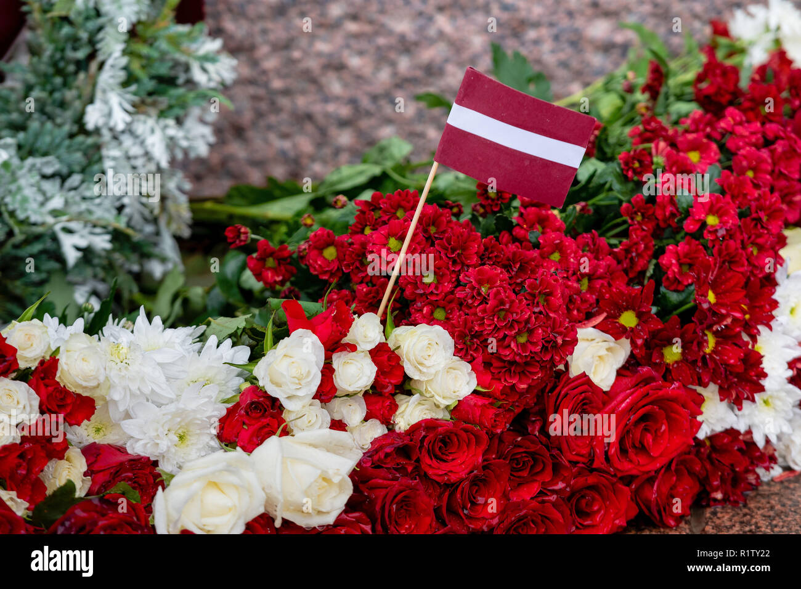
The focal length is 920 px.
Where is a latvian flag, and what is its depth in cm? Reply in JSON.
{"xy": [514, 139], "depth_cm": 54.9}
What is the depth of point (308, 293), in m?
0.63
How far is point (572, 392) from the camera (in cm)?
54.6
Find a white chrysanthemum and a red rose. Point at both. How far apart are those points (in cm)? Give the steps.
White chrysanthemum: at (175, 429), depth ~ 51.2 cm
Red rose: at (649, 421), depth ~ 55.1 cm
Offset in the image plane ~ 27.5 cm
Depth offset = 55.1 - 51.2 = 3.9 cm
Total distance = sqrt(offset in the image plane**2 + depth offset**2) = sqrt(27.5**2 + 3.9**2) = 27.8 cm
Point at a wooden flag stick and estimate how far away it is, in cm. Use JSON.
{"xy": [407, 240], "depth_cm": 54.5}
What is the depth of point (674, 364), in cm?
58.2
